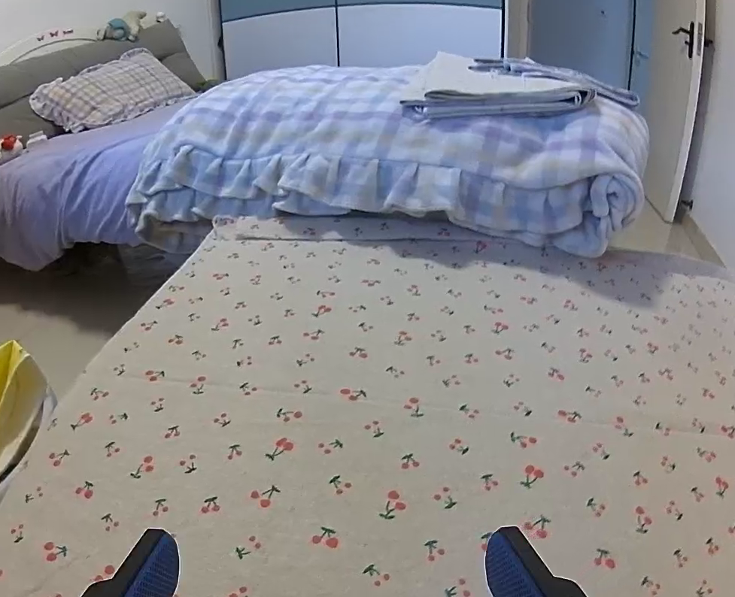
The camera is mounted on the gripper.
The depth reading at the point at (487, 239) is 20.3in.
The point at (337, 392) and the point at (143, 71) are 79.9in apart.
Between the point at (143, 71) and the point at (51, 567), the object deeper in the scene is the point at (143, 71).
